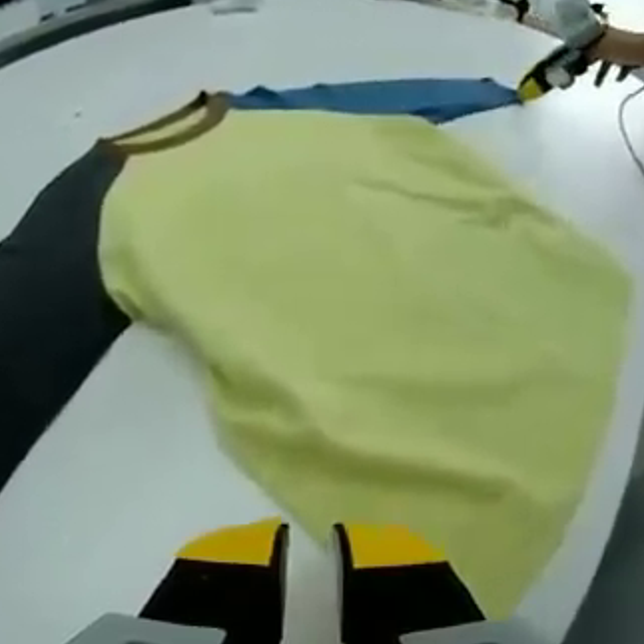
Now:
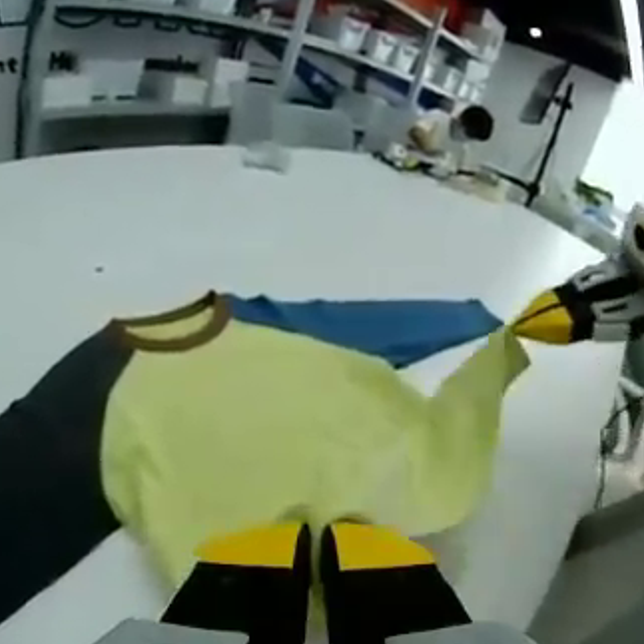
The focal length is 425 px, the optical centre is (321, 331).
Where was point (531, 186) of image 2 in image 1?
[519, 3]
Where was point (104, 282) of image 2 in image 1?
[82, 122]
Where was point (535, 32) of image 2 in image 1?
out of view
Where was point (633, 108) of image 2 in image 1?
out of view
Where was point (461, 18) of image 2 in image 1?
out of view
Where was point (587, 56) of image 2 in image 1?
out of view
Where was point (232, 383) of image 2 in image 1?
[243, 158]
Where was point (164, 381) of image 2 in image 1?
[164, 174]
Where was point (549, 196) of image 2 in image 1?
[539, 16]
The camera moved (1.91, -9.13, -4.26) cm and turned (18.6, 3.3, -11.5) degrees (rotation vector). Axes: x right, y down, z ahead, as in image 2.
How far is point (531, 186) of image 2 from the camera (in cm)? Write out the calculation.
Same point in image 1: (519, 3)
Lens distortion: too large to triangulate
Estimated depth ≈ 197.4 cm
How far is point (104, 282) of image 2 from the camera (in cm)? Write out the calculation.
Same point in image 1: (82, 122)
Lens distortion: too large to triangulate
Estimated depth ≈ 45.9 cm
